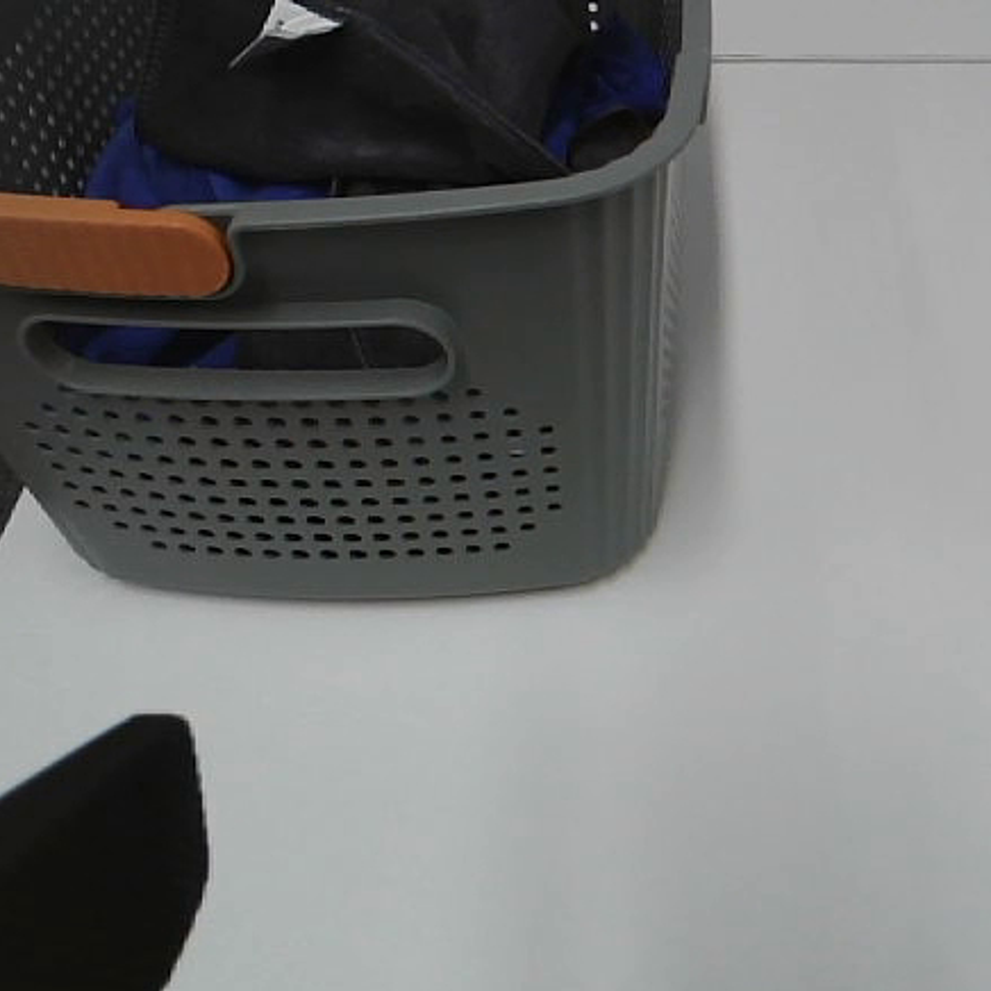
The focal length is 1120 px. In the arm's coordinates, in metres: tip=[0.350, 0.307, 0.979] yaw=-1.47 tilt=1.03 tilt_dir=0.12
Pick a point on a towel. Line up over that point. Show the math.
Towel: at (392, 94)
Going straight down, the gripper lands: below the image
Error right in the image ~ -0.099 m
Error up in the image ~ 0.339 m
Image right, in the arm's axes = (cos(yaw), sin(yaw)) = (cos(-1.47), sin(-1.47)) = (0.101, -0.995)
Image up, in the arm's axes = (-sin(yaw), cos(yaw)) = (0.995, 0.101)
Move = error right * image right + error up * image up = -0.099 * (0.101, -0.995) + 0.339 * (0.995, 0.101) = (0.327, 0.133) m
Target = tip + move = (0.350, 0.307) + (0.327, 0.133) = (0.677, 0.440) m
Distance to move = sqrt(0.327**2 + 0.133**2) = 0.353 m
Lined up already (within 0.02 m)? 0.353 >= 0.02, so no
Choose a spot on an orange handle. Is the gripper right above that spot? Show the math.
Orange handle: at (73, 239)
Going straight down, the gripper lands: below the image
Error right in the image ~ -0.143 m
Error up in the image ~ 0.174 m
Image right, in the arm's axes = (cos(yaw), sin(yaw)) = (cos(-1.47), sin(-1.47)) = (0.101, -0.995)
Image up, in the arm's axes = (-sin(yaw), cos(yaw)) = (0.995, 0.101)
Move = error right * image right + error up * image up = -0.143 * (0.101, -0.995) + 0.174 * (0.995, 0.101) = (0.159, 0.160) m
Target = tip + move = (0.350, 0.307) + (0.159, 0.160) = (0.509, 0.467) m
Distance to move = sqrt(0.159**2 + 0.160**2) = 0.226 m
Lined up (within 0.02 m)? 0.226 >= 0.02, so no
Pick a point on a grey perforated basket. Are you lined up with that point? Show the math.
Grey perforated basket: at (360, 478)
Going straight down, the gripper lands: below the image
Error right in the image ~ -0.096 m
Error up in the image ~ 0.183 m
Image right, in the arm's axes = (cos(yaw), sin(yaw)) = (cos(-1.47), sin(-1.47)) = (0.101, -0.995)
Image up, in the arm's axes = (-sin(yaw), cos(yaw)) = (0.995, 0.101)
Move = error right * image right + error up * image up = -0.096 * (0.101, -0.995) + 0.183 * (0.995, 0.101) = (0.172, 0.114) m
Target = tip + move = (0.350, 0.307) + (0.172, 0.114) = (0.522, 0.421) m
Distance to move = sqrt(0.172**2 + 0.114**2) = 0.206 m
Lined up (within 0.02 m)? 0.206 >= 0.02, so no
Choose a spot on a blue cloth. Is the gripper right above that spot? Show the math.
Blue cloth: at (142, 160)
Going straight down, the gripper lands: below the image
Error right in the image ~ -0.210 m
Error up in the image ~ 0.347 m
Image right, in the arm's axes = (cos(yaw), sin(yaw)) = (cos(-1.47), sin(-1.47)) = (0.101, -0.995)
Image up, in the arm's axes = (-sin(yaw), cos(yaw)) = (0.995, 0.101)
Move = error right * image right + error up * image up = -0.210 * (0.101, -0.995) + 0.347 * (0.995, 0.101) = (0.324, 0.244) m
Target = tip + move = (0.350, 0.307) + (0.324, 0.244) = (0.674, 0.551) m
Distance to move = sqrt(0.324**2 + 0.244**2) = 0.406 m
Lined up (within 0.02 m)? 0.406 >= 0.02, so no
